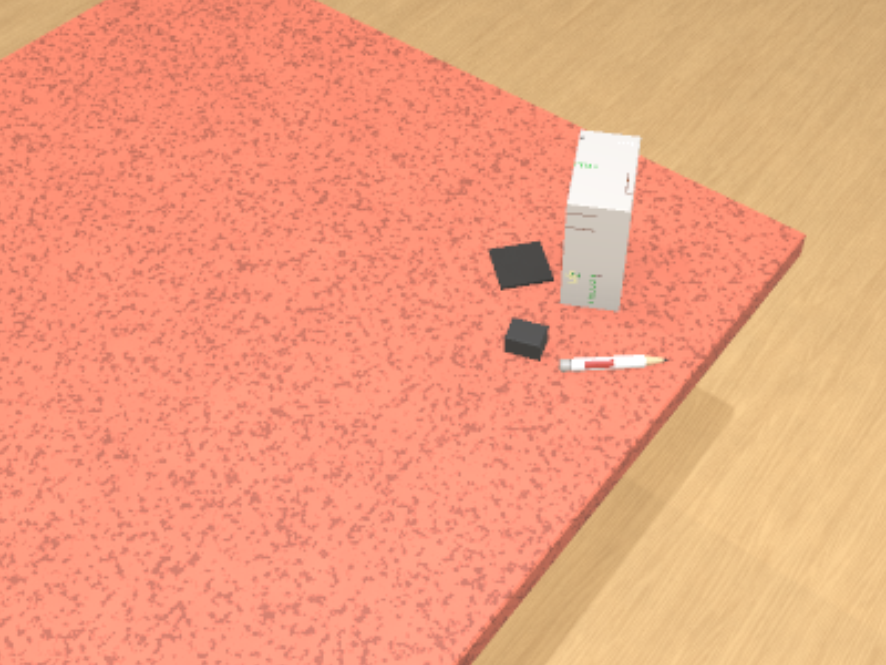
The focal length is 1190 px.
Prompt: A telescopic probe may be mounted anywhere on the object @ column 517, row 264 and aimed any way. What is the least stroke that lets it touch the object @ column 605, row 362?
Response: 0.089 metres

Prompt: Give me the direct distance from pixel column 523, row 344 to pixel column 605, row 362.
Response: 0.067 metres

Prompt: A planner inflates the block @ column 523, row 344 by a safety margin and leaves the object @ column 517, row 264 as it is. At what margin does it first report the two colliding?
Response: 0.047 metres

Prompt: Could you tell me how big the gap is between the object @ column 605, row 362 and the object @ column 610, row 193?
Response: 0.052 metres

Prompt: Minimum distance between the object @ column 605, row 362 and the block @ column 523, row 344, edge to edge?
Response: 0.016 metres

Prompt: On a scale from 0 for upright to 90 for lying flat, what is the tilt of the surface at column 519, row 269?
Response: 90°

